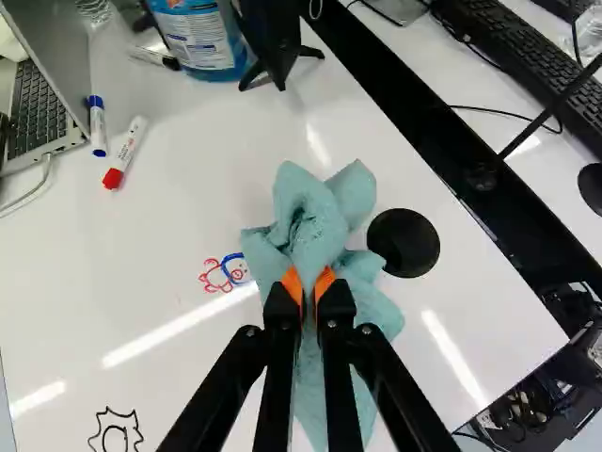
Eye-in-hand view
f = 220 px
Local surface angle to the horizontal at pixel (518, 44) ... 4°
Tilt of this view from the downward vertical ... 20°
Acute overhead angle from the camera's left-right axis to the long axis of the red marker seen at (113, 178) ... 78°
